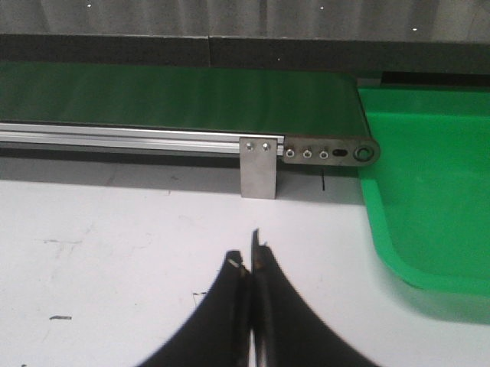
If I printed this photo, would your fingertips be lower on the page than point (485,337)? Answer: no
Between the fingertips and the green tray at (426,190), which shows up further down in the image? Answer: the fingertips
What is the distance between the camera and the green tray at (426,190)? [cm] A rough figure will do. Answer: 37 cm
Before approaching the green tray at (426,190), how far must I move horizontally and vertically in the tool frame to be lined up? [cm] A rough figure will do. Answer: right 18 cm, then down 8 cm
